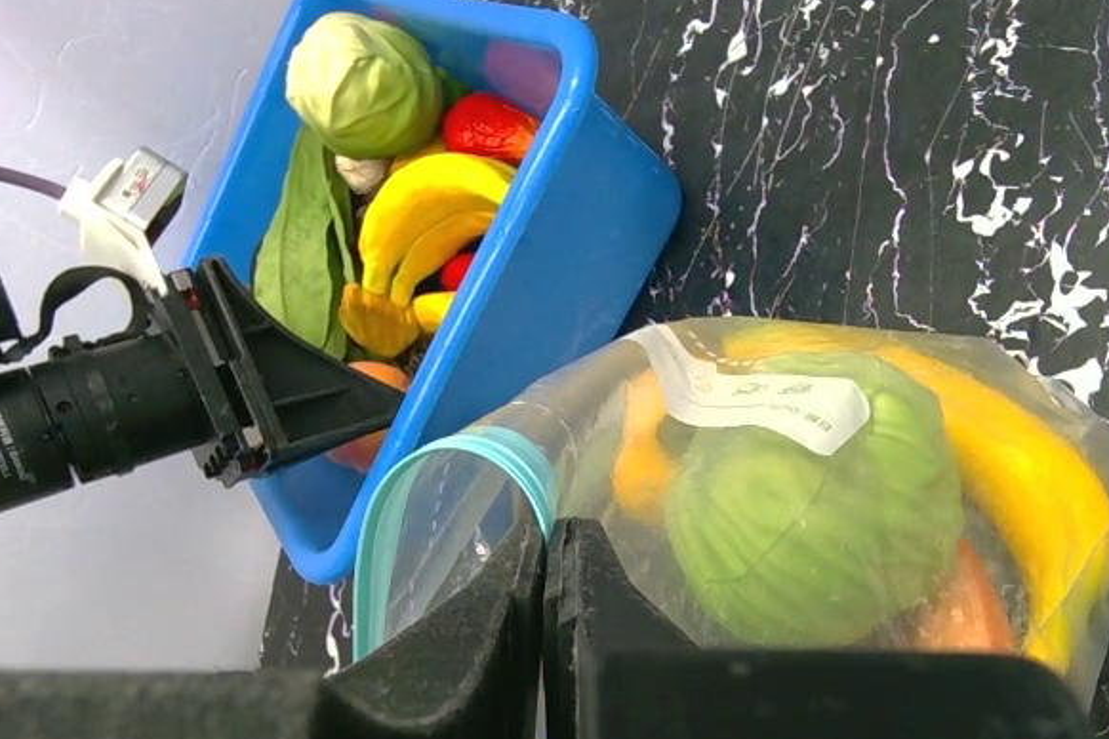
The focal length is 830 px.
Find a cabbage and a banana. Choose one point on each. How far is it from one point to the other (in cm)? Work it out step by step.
Cabbage: pixel (361, 75), depth ≈ 50.5 cm
Banana: pixel (450, 183), depth ≈ 48.4 cm
Offset in the image plane ≈ 9.5 cm
Depth offset = 50.5 - 48.4 = 2.1 cm
Straight-line distance = sqrt(offset in the image plane^2 + depth offset^2) = sqrt(9.5^2 + 2.1^2) = 9.7 cm
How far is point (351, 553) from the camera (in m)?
0.409
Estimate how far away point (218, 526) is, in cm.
71.9
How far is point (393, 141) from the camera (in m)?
0.541
